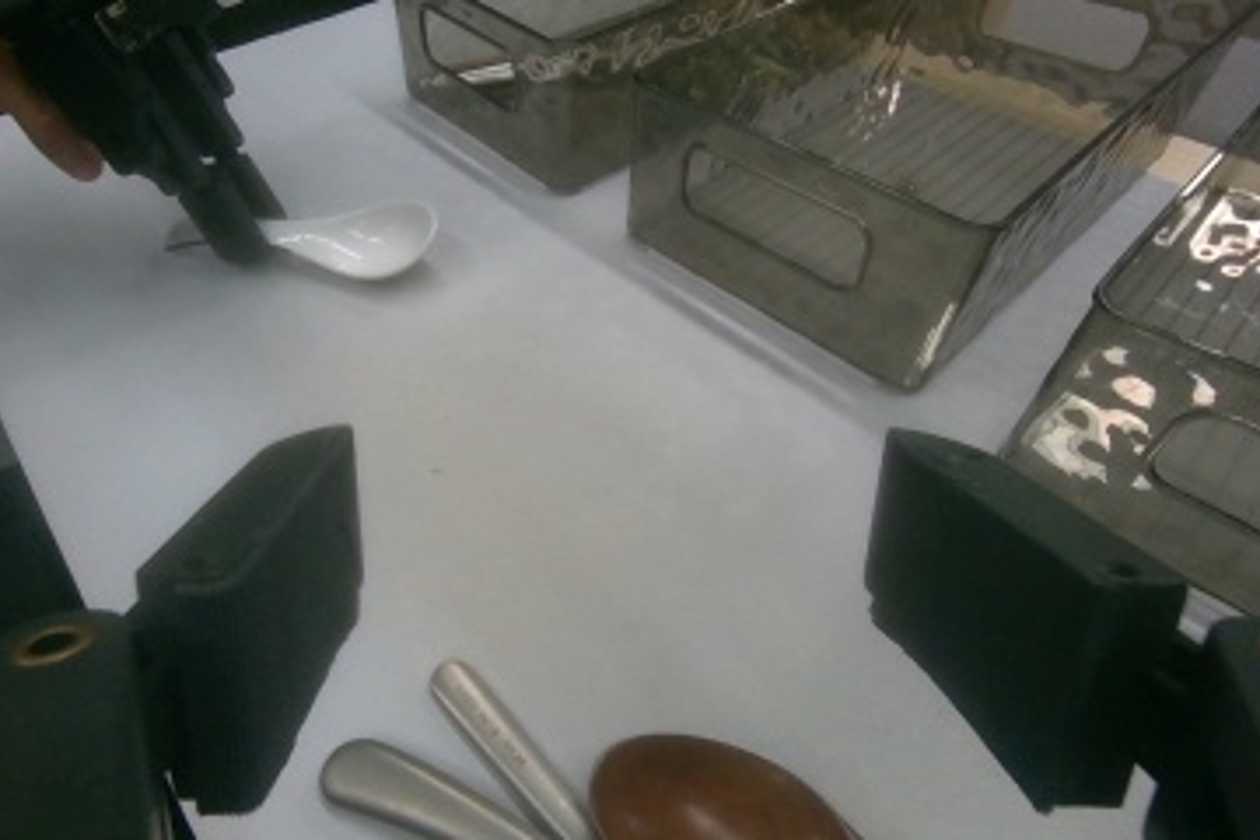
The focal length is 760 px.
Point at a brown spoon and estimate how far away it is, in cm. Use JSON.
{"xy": [684, 789], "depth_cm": 18.5}
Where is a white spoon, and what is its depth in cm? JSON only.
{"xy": [362, 243], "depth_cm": 34.9}
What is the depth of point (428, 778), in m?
0.201
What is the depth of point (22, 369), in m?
0.315
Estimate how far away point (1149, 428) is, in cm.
21.6
